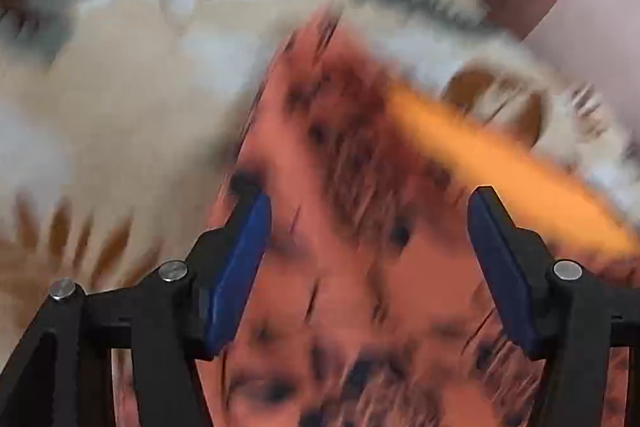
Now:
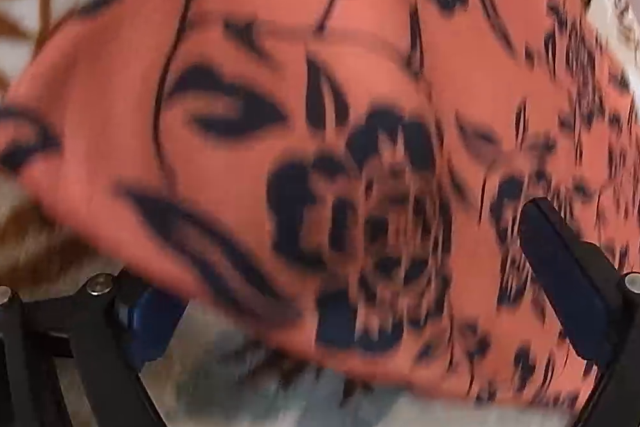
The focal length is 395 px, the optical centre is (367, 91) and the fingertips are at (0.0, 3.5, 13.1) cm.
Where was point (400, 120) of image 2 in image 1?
[377, 361]
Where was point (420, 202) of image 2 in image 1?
[408, 399]
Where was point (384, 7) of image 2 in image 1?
[347, 283]
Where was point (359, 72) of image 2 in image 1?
[342, 340]
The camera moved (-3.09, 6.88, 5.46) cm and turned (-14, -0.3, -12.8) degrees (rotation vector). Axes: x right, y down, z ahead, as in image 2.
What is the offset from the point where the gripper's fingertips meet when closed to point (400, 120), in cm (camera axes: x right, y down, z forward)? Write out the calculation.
In image 1: (377, 361)
Lens distortion: too large to triangulate
Depth by eye ≈ 11.4 cm
Right of the camera = (x - centre x) * depth / focal length = (400 - 367) * 11.4 / 395 = 1.0 cm
Down from the camera = (y - centre y) * depth / focal length = (120 - 91) * 11.4 / 395 = 0.8 cm
Offset = (right, down, depth) - fingertips = (1.0, 0.8, 11.4) - (0.0, 3.5, 13.1) = (1.0, -2.7, -1.7) cm
Between the fingers? no
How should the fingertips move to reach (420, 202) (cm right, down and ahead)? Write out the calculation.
In image 1: (408, 399)
Lens distortion: too large to triangulate
Depth by eye ≈ 11.5 cm
Right of the camera = (x - centre x) * depth / focal length = (420 - 367) * 11.5 / 395 = 1.5 cm
Down from the camera = (y - centre y) * depth / focal length = (202 - 91) * 11.5 / 395 = 3.2 cm
Offset = (right, down, depth) - fingertips = (1.5, 3.2, 11.5) - (0.0, 3.5, 13.1) = (1.5, -0.3, -1.6) cm
Between the fingers? yes
